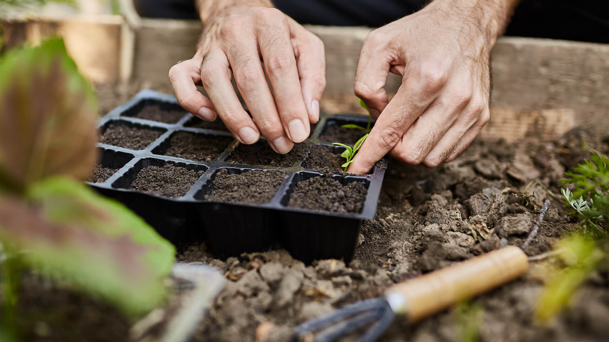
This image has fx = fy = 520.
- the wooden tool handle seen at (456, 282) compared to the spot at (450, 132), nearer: The wooden tool handle seen at (456, 282)
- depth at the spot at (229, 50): 42.3 cm
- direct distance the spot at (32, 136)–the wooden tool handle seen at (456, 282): 24.9 cm
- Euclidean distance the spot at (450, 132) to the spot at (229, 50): 19.6 cm
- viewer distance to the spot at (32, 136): 27.1 cm
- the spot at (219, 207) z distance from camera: 37.2 cm
